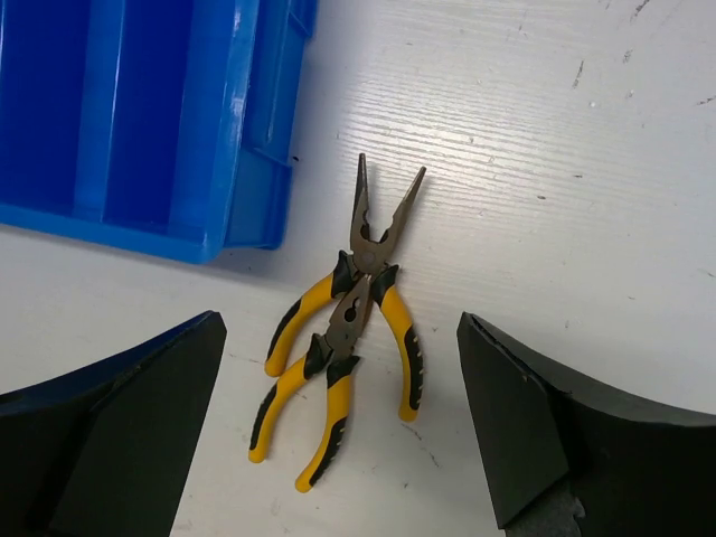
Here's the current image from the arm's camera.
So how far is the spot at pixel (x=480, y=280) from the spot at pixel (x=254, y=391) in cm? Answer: roughly 16.8 centimeters
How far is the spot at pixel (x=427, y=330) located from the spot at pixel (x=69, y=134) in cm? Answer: roughly 28.1 centimeters
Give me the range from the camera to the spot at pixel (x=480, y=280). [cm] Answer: roughly 25.7 centimeters
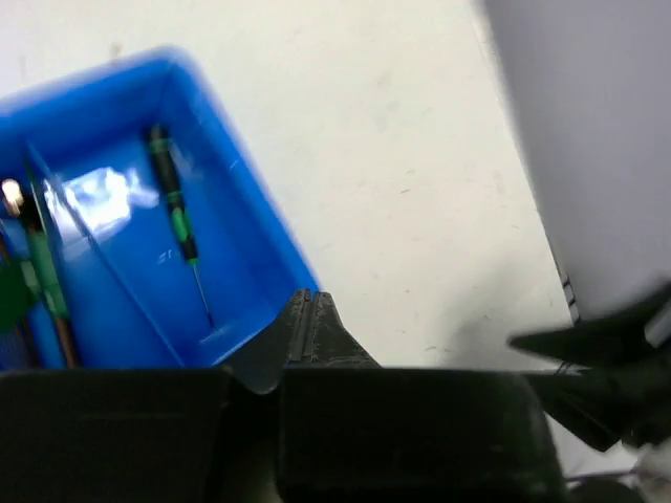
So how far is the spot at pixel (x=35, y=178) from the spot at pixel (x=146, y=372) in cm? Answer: roughly 27.5 centimeters
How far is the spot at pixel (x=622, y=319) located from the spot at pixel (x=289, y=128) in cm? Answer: roughly 30.0 centimeters
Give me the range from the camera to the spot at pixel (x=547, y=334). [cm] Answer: roughly 33.7 centimeters
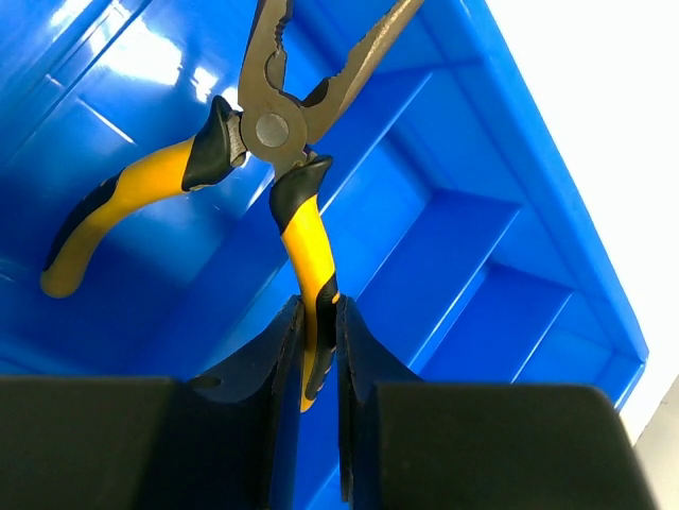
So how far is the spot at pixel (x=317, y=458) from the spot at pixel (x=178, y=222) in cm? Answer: roughly 12.2 centimeters
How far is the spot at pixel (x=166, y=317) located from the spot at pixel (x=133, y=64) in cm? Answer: roughly 10.2 centimeters
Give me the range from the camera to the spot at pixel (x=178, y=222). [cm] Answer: roughly 17.6 centimeters
